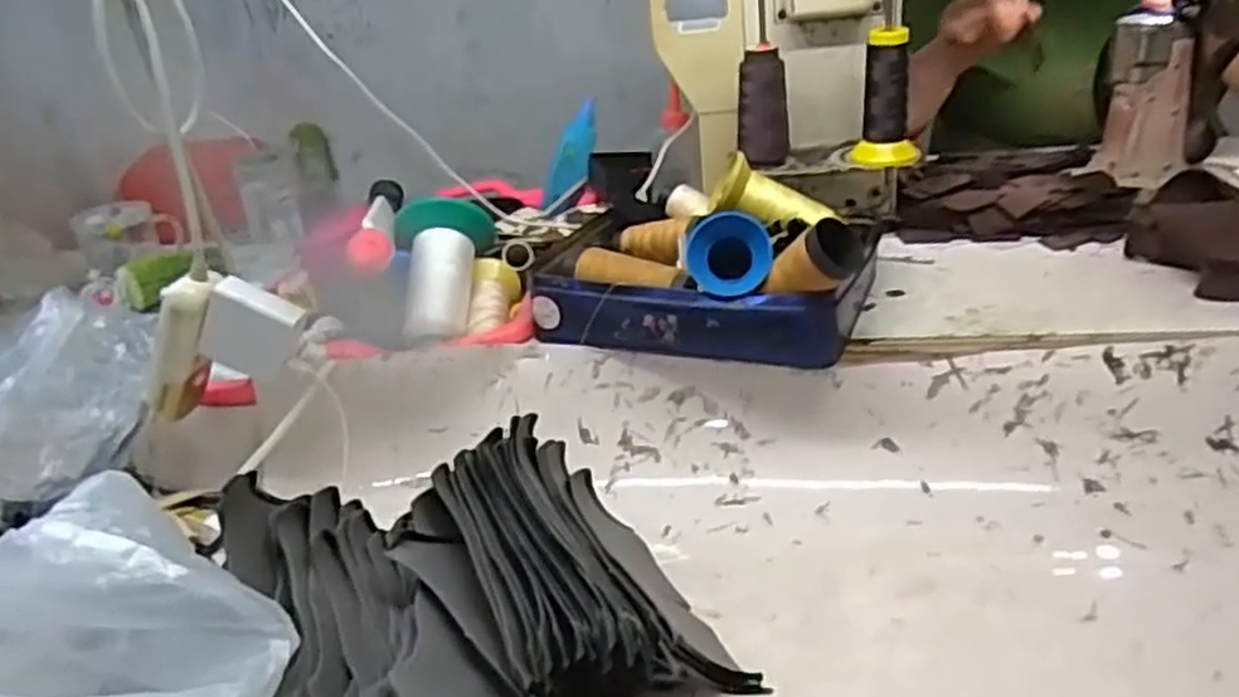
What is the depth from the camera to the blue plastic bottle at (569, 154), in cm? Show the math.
Edges: (592, 97), (551, 210)
Actual span parallel to the image plane: about 15.7 cm
Span in the image = sqrt((592 - 551)^2 + (210 - 97)^2) = 120 px
Focal length: about 880 px
Distance from the camera = focal length * actual span / span in the image = 880 * 15.7 / 120 = 115.1 cm
